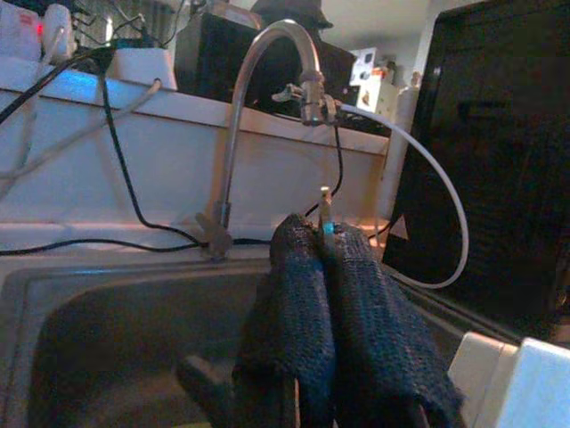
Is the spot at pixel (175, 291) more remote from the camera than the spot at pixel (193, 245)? no
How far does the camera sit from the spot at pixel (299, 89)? 14.3 inches
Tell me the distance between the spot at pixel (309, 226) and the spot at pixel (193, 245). 19.9 inches
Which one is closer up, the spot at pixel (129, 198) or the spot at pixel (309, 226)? the spot at pixel (309, 226)
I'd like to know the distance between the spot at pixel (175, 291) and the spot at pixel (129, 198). 6.1 inches
